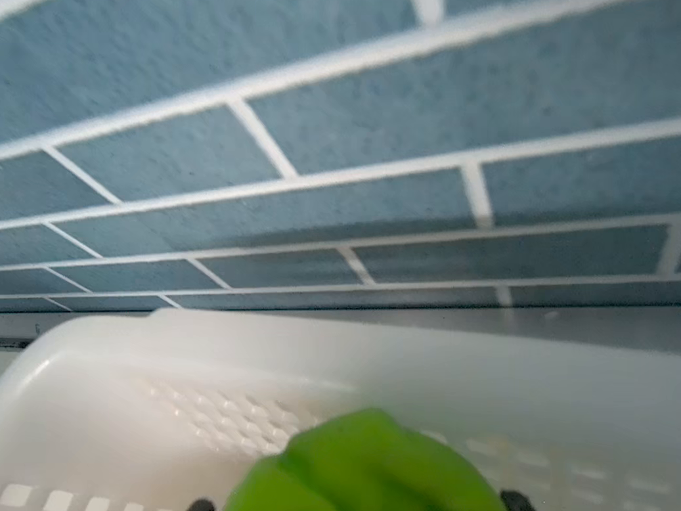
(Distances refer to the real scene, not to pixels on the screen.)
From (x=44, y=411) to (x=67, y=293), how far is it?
0.212m

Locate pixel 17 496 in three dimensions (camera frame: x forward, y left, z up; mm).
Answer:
(142, 103, -72)

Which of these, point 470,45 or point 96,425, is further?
point 96,425

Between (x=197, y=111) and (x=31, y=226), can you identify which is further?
(x=31, y=226)

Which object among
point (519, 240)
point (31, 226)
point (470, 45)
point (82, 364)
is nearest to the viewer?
point (470, 45)

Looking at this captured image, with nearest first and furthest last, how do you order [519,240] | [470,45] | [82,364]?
[470,45] → [82,364] → [519,240]

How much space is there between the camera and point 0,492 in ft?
0.457

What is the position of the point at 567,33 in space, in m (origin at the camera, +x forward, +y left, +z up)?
(0.099, -0.051, 0.046)

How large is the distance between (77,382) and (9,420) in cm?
2.3

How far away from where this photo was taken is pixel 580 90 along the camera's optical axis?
11.0 cm

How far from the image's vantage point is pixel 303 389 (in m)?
0.107

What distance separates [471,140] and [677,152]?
55 mm

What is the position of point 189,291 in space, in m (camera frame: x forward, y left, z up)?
(0.275, 0.092, -0.021)

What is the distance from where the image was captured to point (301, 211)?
17.8 centimetres

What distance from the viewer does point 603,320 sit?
19.5 centimetres

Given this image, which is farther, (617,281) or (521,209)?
(617,281)

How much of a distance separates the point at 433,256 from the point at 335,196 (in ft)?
0.169

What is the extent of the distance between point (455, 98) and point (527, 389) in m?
0.072

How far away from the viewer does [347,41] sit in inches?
4.38

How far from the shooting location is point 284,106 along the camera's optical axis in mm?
133

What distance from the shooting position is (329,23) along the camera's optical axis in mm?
108

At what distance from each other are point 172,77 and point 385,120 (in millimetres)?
64

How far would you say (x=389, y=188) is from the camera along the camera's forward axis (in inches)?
6.11
